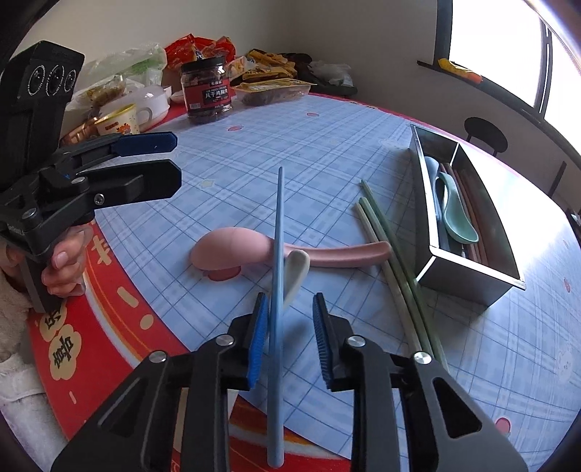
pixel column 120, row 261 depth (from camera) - 6.3 inches
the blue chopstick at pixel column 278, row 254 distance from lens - 5.7 inches
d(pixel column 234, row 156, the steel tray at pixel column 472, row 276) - 11.4 inches
